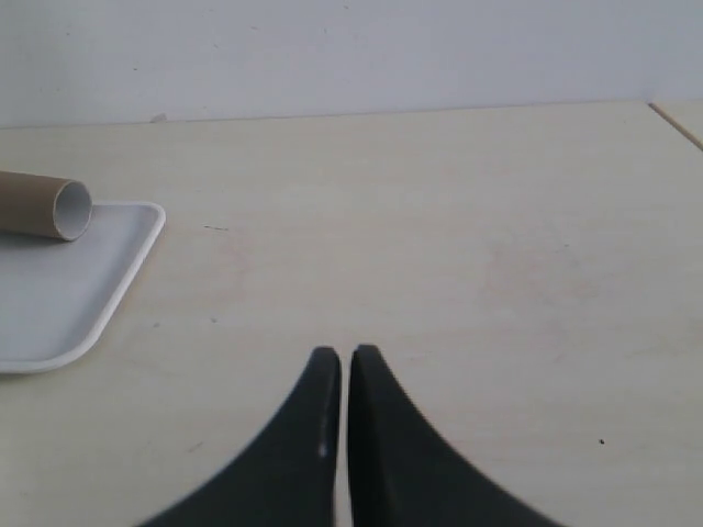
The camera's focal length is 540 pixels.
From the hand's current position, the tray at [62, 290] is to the left.
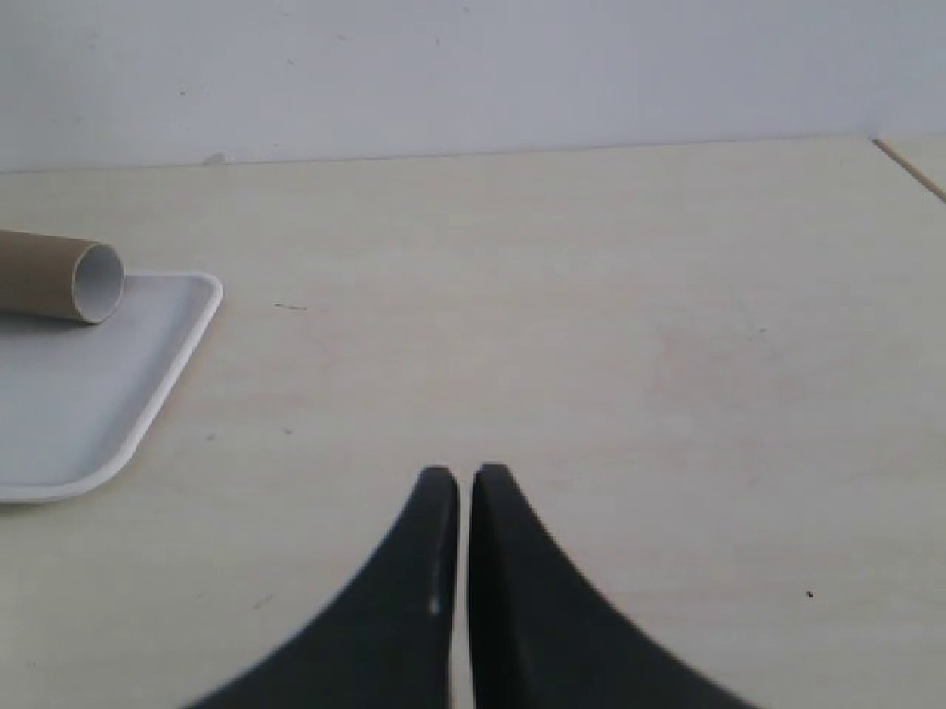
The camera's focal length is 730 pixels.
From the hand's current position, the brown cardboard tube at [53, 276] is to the left.
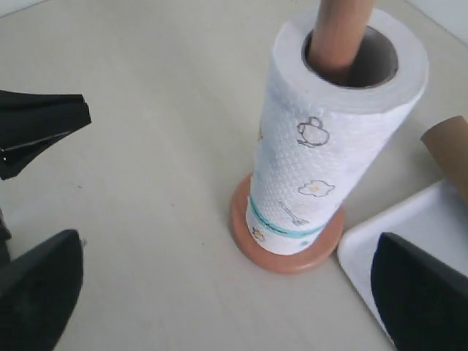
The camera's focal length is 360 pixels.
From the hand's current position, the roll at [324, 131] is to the right.
